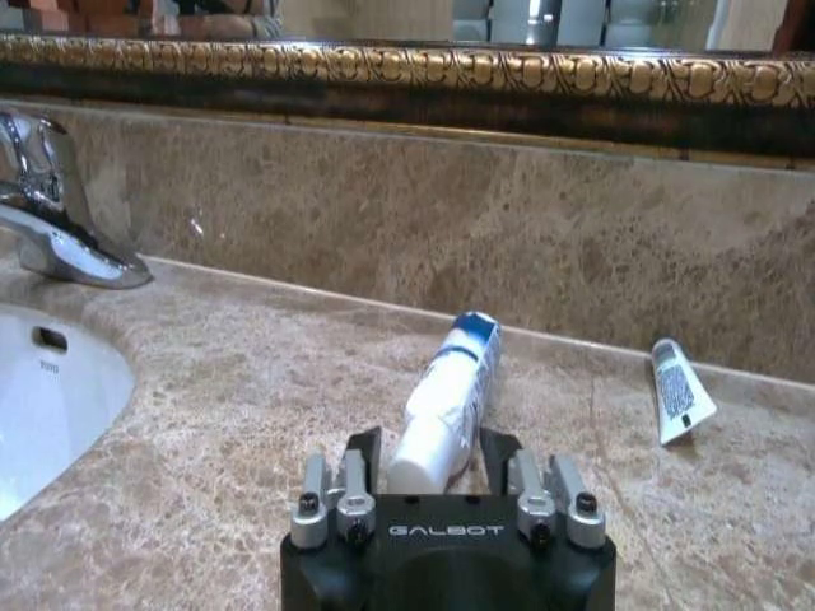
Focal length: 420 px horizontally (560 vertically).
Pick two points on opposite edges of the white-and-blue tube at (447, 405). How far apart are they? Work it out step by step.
Real size ≈ 4.5 cm
Opposite edges: (412, 394), (482, 417)
Size in the image = sqrt((482 - 412)^2 + (417 - 394)^2) = 74 px
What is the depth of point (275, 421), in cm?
25.7
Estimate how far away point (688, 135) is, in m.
0.30
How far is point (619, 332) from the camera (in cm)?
34.5
